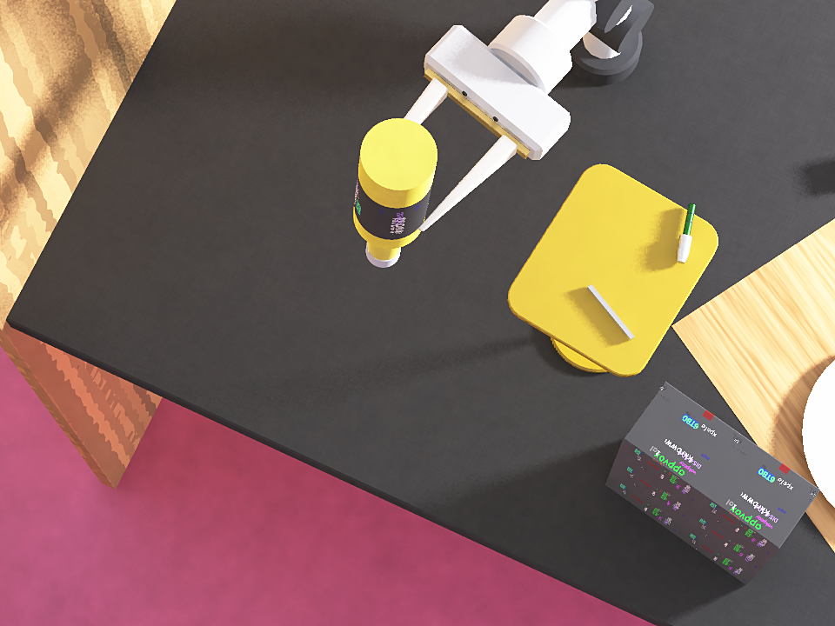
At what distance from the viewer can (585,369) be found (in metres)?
2.13

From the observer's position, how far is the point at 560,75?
1916 mm

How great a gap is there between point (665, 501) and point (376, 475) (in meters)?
0.28

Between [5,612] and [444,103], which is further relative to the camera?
[5,612]

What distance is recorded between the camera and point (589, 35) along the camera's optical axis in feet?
7.04

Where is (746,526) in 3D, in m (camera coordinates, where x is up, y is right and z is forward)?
(-0.177, 0.273, 1.889)

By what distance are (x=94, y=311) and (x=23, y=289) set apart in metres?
0.07

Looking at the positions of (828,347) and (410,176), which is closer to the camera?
(410,176)

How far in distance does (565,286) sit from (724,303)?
25.3 centimetres

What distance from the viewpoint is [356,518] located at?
2918 millimetres

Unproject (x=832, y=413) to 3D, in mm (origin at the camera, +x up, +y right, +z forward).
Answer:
(-93, 385, 2111)

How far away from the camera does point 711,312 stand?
214.7 cm

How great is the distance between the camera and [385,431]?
83.44 inches

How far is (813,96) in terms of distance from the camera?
220.4 centimetres

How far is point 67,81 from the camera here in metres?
2.02

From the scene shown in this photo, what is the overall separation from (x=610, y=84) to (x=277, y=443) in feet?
1.56

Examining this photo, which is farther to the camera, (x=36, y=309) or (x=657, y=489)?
(x=36, y=309)
